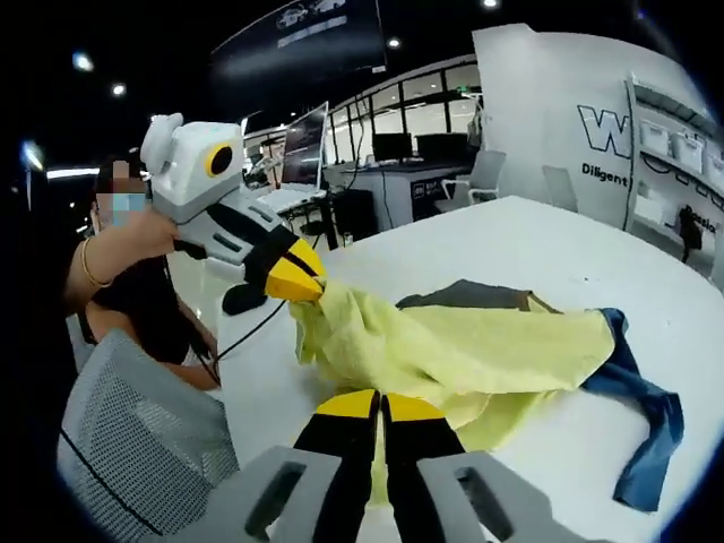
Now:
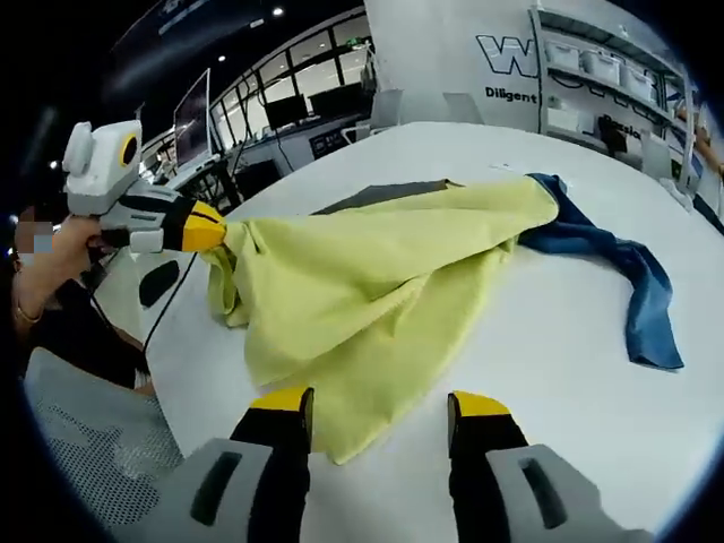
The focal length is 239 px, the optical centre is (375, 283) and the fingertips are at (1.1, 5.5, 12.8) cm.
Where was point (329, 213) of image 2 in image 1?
[423, 305]
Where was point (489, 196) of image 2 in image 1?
[561, 329]
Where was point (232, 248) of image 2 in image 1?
[327, 314]
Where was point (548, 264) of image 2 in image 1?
[586, 401]
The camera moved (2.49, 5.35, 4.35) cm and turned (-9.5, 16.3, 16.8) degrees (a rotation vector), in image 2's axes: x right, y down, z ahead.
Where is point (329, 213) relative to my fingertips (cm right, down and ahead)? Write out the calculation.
Match in image 1: (423, 305)
Lens distortion: too large to triangulate
Estimated depth ≈ 30.1 cm
Right of the camera ≈ -6.0 cm
Down from the camera ≈ -9.3 cm
Offset = (right, down, depth) − fingertips = (-6.0, -9.3, 30.1) − (1.1, 5.5, 12.8) = (-7.1, -14.8, 17.3) cm
Between the fingers? no
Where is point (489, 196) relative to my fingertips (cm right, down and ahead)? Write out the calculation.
Match in image 1: (561, 329)
Lens distortion: too large to triangulate
Estimated depth ≈ 23.1 cm
Right of the camera ≈ 12.7 cm
Down from the camera ≈ -9.7 cm
Offset = (right, down, depth) − fingertips = (12.7, -9.7, 23.1) − (1.1, 5.5, 12.8) = (11.6, -15.2, 10.3) cm
Between the fingers? no
